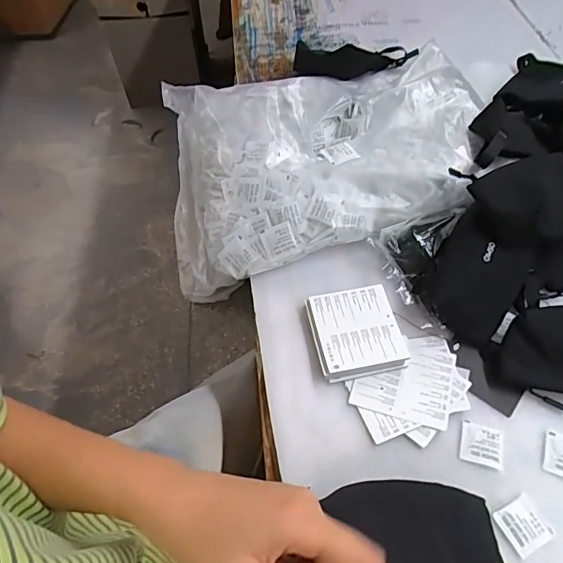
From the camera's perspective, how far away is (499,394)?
0.484 meters

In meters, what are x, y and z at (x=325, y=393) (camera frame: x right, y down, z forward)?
(0.047, 0.120, 0.487)

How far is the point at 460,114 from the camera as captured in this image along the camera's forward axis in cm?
64.6

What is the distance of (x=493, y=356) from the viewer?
1.648ft

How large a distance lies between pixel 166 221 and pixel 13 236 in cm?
59.7

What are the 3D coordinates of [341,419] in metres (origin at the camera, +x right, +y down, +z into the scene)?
(0.063, 0.144, 0.474)

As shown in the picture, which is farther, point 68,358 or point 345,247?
point 68,358

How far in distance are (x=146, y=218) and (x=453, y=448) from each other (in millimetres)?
1495

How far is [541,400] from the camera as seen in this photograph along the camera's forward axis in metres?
0.479

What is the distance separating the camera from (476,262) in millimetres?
515

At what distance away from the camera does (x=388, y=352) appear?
1.620 feet

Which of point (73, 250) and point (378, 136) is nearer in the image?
point (378, 136)

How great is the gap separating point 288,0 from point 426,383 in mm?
969

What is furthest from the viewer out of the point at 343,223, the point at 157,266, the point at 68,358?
the point at 157,266

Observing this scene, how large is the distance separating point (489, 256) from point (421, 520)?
28.8cm

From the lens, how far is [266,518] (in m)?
0.229

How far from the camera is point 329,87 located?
2.313ft

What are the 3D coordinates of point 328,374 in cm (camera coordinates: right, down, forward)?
(5.0, 9.9, 48.7)

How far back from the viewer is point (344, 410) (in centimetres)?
47.9

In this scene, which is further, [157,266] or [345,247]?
[157,266]

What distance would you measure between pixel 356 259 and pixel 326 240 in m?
0.045

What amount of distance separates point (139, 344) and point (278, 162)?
96.6 centimetres

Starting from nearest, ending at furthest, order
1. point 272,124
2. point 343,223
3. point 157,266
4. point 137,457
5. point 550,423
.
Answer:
point 137,457, point 550,423, point 343,223, point 272,124, point 157,266
